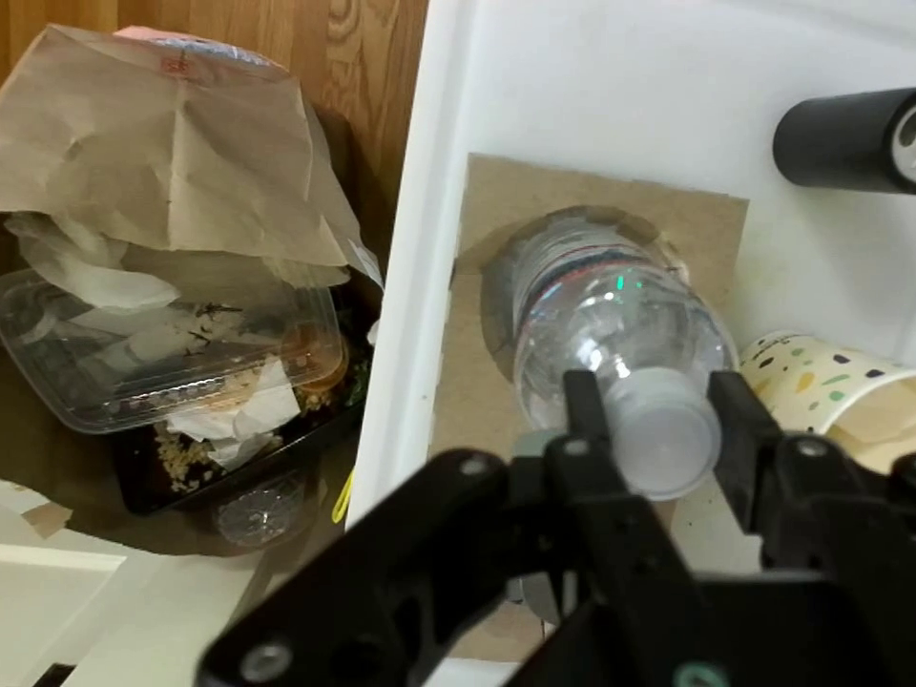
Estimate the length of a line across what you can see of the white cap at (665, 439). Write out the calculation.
Actual size ≈ 2.9 cm
Edges: (632, 373), (691, 490)
Size in the image = √((691 − 632)² + (490 − 373)²) = 131 px
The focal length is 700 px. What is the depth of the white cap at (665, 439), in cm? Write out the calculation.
Distance from the camera = focal length × actual size ÷ size in the image = 700 × 2.9 ÷ 131 = 15.5 cm
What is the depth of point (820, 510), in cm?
10.0
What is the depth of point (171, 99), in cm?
53.6
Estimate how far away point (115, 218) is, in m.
0.420
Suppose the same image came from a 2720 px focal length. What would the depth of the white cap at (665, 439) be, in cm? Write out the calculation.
Distance from the camera = focal length × actual size ÷ size in the image = 2720 × 2.9 ÷ 131 = 60.2 cm
